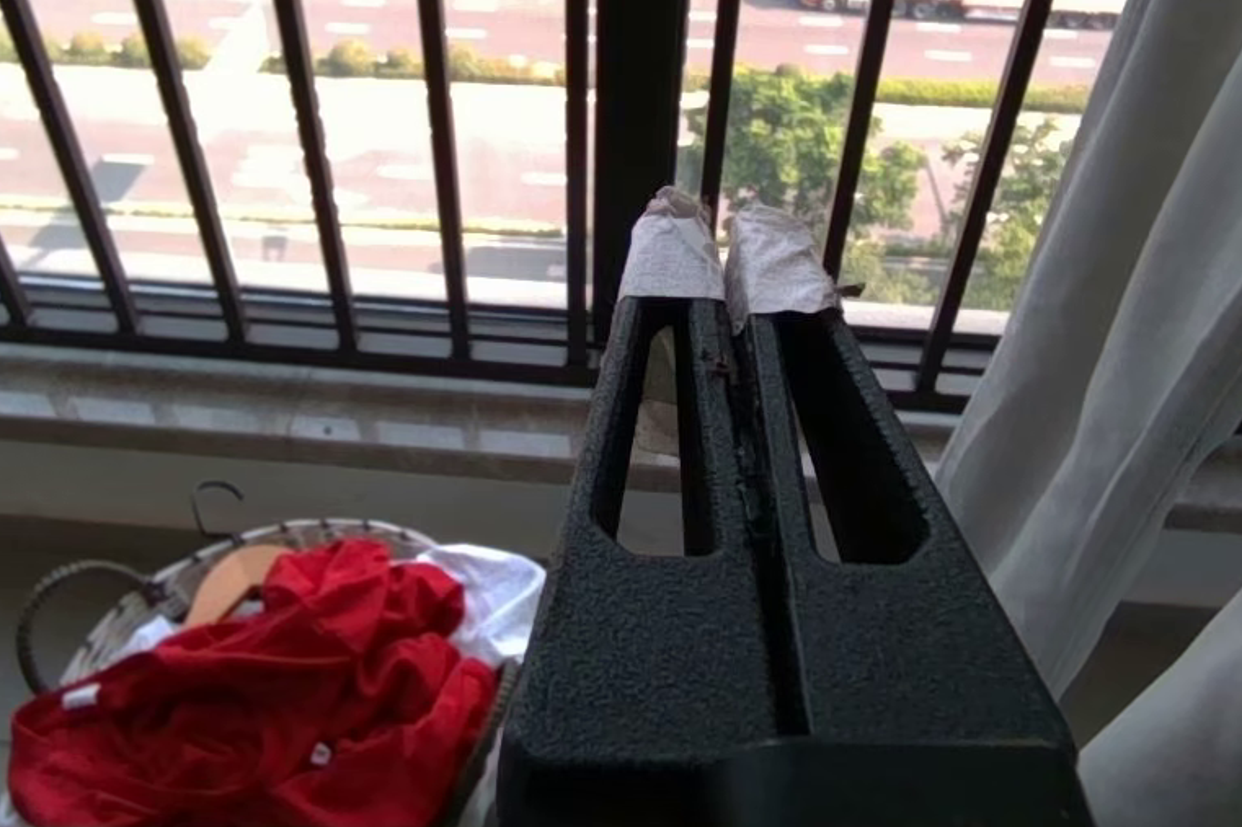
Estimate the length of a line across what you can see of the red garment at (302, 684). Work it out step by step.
True size ≈ 27.6 cm
Endpoints: (81, 682), (493, 686)
Size in pixels = √((493 - 81)² + (686 - 682)²) = 412 px
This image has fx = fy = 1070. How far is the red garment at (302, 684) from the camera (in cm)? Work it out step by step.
Depth = focal length · true size / size in pixels = 1070 · 27.6 / 412 = 71.7 cm
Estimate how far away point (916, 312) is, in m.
1.167
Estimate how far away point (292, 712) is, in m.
0.715
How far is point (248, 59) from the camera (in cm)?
104.9
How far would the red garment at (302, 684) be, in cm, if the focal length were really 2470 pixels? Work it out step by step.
Depth = focal length · true size / size in pixels = 2470 · 27.6 / 412 = 165.5 cm
